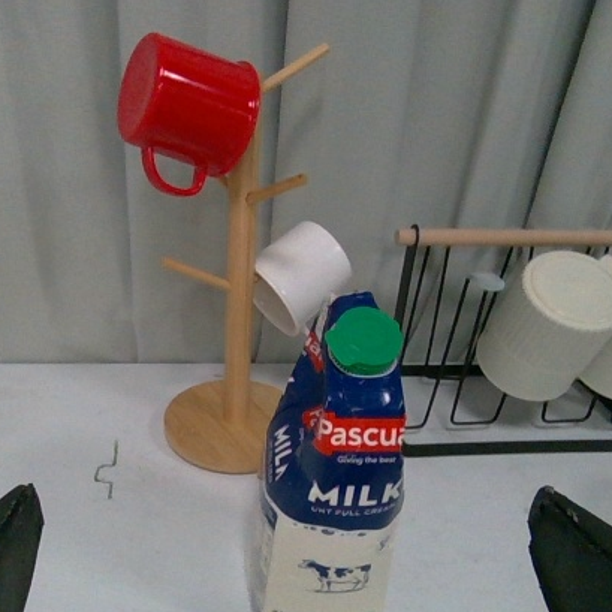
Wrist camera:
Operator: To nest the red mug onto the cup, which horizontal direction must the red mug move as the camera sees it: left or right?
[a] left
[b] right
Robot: b
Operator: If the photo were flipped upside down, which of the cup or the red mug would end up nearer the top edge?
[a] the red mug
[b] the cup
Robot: b
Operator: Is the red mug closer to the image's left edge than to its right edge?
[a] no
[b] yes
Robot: b
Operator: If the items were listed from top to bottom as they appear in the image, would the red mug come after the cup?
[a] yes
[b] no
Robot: b
